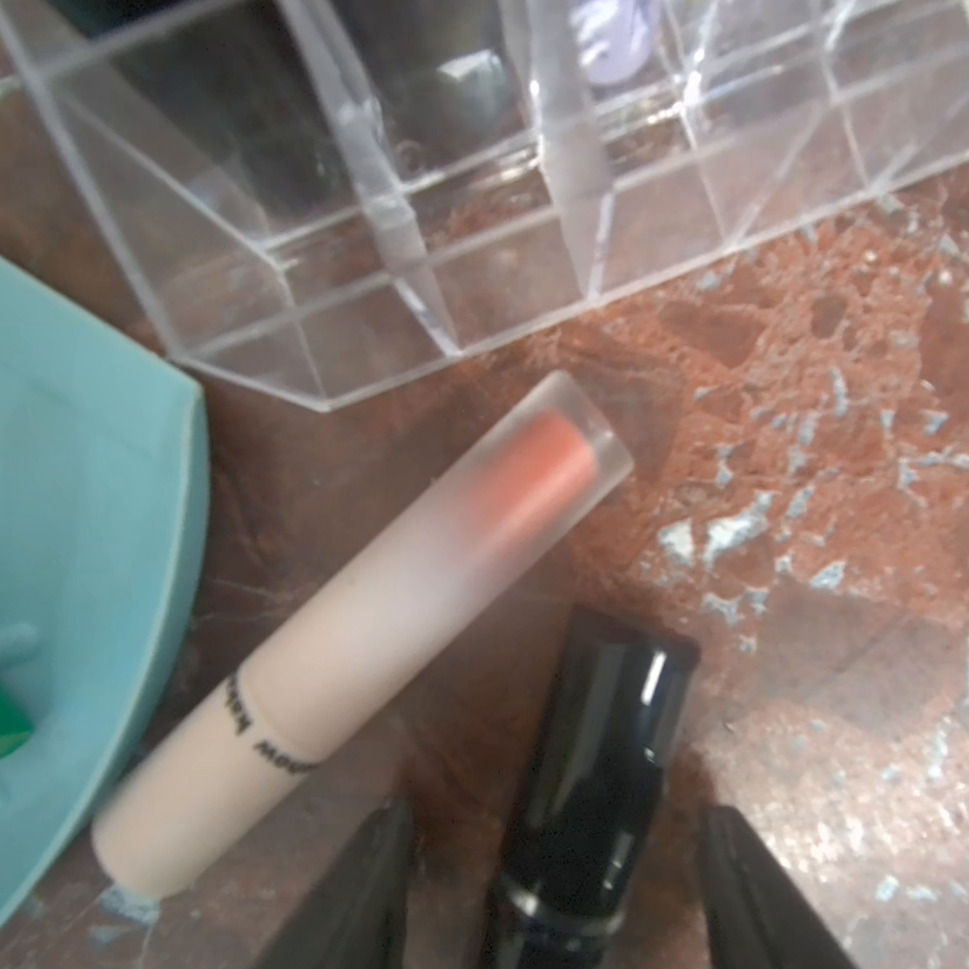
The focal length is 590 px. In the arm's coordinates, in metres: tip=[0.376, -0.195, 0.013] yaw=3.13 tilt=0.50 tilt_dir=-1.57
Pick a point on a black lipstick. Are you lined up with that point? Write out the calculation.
Black lipstick: at (563, 907)
Spot straight below the gripper: (551, 838)
Error right in the picture: about 0.001 m
Error up in the picture: about -0.001 m
Picture right, in the arm's axes = (cos(yaw), sin(yaw)) = (cos(3.13), sin(3.13)) = (-1.000, 0.012)
Picture up, in the arm's axes = (-sin(yaw), cos(yaw)) = (-0.012, -1.000)
Move = error right * picture right + error up * picture up = 0.001 * (-1.000, 0.012) + (-0.001) * (-0.012, -1.000) = (-0.001, 0.001) m
Goal = tip + move = (0.376, -0.195) + (-0.001, 0.001) = (0.375, -0.194) m
Distance to move = sqrt((-0.001)^2 + 0.001^2) = 0.001 m
Lined up (within 0.02 m)? 0.001 < 0.02, so yes
